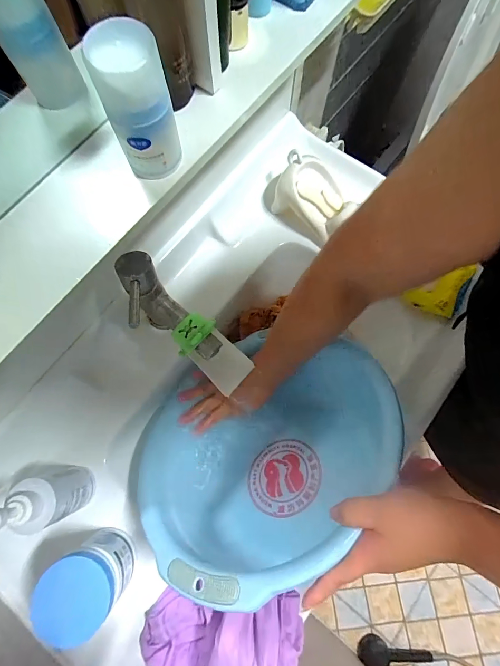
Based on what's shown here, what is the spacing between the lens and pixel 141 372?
51.7 cm

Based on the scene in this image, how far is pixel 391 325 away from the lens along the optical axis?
531 millimetres

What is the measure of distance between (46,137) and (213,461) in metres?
0.476

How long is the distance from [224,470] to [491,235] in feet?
1.554

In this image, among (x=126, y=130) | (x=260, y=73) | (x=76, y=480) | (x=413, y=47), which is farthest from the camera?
(x=413, y=47)

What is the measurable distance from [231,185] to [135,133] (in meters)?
0.333

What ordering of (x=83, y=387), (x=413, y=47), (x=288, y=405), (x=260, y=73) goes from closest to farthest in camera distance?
(x=260, y=73), (x=83, y=387), (x=288, y=405), (x=413, y=47)

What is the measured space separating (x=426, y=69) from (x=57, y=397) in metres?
1.387

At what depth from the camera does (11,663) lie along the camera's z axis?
34.6 cm

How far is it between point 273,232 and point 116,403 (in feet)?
1.243

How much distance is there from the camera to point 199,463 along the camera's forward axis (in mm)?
535

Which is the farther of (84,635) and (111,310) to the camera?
(111,310)

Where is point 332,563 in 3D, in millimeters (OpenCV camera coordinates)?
(69, 197, 286)

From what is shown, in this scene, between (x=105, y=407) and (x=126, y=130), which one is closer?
(x=126, y=130)

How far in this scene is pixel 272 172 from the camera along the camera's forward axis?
0.570 meters

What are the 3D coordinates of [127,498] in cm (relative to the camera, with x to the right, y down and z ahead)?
(-18.0, 24.1, 47.9)

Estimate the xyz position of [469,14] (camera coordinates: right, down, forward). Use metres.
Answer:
(0.380, -0.554, 0.585)

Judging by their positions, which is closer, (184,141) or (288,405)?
(184,141)

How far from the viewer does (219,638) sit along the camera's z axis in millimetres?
379

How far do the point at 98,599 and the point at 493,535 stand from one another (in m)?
0.371

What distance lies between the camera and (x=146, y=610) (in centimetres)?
43.0

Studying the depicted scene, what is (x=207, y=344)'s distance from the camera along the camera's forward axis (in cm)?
40.9

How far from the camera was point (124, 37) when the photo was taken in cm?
20.0
